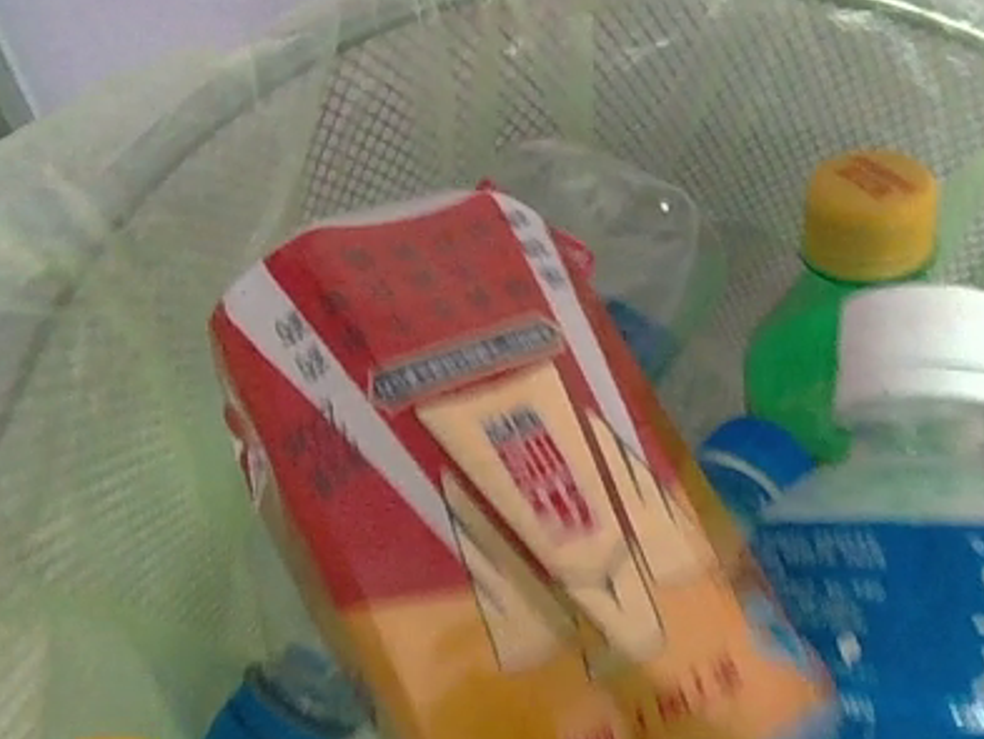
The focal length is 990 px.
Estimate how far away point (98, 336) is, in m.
0.155
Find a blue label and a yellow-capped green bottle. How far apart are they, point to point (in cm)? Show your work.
Blue label: at (962, 640), depth ≈ 14.8 cm
Yellow-capped green bottle: at (872, 196), depth ≈ 22.0 cm
Offset across the image ≈ 8.3 cm
Depth offset = 22.0 - 14.8 = 7.2 cm
Straight-line distance = √(offset across the image² + depth offset²) = √(8.3² + 7.2²) = 11.0 cm
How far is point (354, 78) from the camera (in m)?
0.187
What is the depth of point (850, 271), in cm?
22.4
